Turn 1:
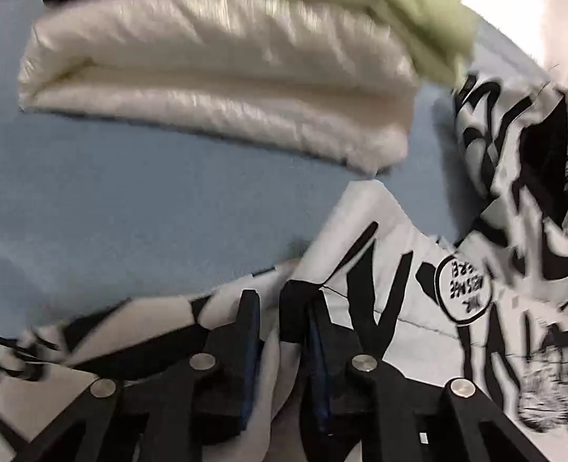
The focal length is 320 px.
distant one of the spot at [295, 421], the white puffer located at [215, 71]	The white puffer located at [215, 71].
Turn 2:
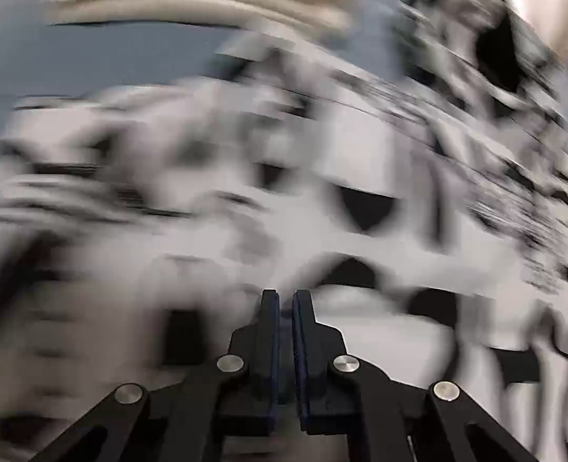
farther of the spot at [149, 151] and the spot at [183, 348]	The spot at [149, 151].
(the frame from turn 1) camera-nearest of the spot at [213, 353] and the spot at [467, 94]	The spot at [213, 353].
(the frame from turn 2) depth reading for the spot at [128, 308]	0.104 m.
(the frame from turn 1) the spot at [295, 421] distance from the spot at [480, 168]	0.201 m.
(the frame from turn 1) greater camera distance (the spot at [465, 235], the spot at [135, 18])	The spot at [465, 235].
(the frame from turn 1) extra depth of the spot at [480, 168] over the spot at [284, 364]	0.092 m.
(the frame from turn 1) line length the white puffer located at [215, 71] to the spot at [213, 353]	0.150 m.
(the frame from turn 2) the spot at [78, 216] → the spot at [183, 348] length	0.069 m.
